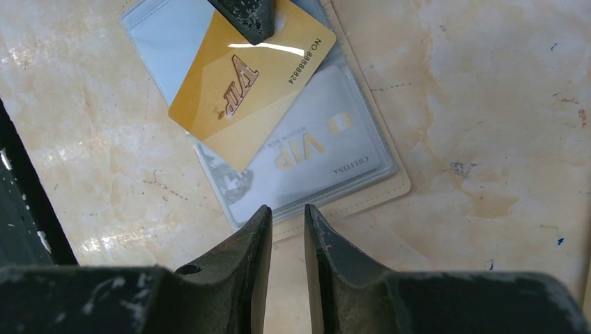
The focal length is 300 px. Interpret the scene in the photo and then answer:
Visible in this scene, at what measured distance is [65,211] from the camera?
0.21 metres

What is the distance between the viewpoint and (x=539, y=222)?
151mm

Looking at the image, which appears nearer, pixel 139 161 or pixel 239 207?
pixel 239 207

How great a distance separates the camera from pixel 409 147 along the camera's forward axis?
0.508ft

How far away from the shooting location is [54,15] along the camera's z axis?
0.583 feet

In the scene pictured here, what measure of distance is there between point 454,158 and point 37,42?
0.829 feet

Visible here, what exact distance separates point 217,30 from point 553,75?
15.7 centimetres

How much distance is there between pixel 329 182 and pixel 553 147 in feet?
0.35

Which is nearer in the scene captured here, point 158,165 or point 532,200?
point 532,200

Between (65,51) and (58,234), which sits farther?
(58,234)

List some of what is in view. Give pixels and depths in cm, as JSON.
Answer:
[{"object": "gold card", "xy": [237, 90], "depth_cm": 15.3}, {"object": "card holder", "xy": [348, 207], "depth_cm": 16.9}, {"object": "desk", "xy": [487, 138], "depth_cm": 14.6}]

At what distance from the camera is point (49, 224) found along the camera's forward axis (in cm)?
21.9

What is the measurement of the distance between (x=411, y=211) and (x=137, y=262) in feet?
0.61

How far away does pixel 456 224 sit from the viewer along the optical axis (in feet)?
0.52

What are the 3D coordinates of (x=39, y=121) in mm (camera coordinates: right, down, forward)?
(-171, -32, 198)

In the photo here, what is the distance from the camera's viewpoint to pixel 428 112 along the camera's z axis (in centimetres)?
14.9

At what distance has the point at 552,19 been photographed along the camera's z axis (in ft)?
0.43

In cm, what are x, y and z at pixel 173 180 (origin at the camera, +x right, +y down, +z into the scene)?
(-7.7, 0.7, 18.8)
